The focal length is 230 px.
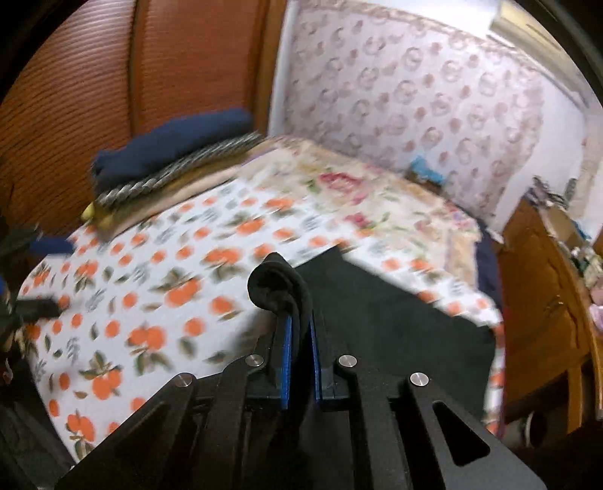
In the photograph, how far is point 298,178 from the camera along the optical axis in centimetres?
99.2

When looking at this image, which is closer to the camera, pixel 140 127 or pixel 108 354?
pixel 108 354

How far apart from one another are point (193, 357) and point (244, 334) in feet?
0.181

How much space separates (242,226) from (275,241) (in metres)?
0.053

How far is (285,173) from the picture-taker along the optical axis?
100.9 centimetres

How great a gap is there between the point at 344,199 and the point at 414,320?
2.525 feet

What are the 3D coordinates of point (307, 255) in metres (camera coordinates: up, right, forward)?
(0.003, 0.008, 0.305)

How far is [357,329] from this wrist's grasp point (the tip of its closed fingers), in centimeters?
9.5

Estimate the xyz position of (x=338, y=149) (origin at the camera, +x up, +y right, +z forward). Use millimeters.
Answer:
(917, 318, 1859)

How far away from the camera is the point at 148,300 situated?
0.719ft

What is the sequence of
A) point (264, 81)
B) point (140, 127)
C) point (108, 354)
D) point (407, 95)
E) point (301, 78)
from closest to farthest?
point (108, 354), point (140, 127), point (264, 81), point (407, 95), point (301, 78)

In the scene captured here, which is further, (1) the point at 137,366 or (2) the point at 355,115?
(2) the point at 355,115

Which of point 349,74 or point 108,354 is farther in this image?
point 349,74

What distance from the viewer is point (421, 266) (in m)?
0.324

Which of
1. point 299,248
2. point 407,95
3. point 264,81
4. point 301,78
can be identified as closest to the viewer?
point 299,248

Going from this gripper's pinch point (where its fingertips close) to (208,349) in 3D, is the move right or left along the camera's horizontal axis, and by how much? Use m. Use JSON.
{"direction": "left", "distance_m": 0.088}

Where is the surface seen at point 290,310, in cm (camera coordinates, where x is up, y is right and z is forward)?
(-2.4, -0.5, 10.9)

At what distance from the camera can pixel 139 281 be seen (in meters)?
0.233

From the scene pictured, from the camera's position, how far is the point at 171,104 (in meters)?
0.700

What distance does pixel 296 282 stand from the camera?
0.381 ft

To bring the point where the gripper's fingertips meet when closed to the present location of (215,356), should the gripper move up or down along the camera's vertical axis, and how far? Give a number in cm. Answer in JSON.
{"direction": "down", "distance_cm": 5.5}

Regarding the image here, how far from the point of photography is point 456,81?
1.052 meters

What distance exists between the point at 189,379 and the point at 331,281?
0.193 m

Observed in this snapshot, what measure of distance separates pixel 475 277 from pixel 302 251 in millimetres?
776

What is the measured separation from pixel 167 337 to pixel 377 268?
26.5 cm

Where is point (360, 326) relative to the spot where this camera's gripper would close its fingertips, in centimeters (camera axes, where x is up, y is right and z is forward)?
(-2.6, 5.3, 7.8)

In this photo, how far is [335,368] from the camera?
72 mm
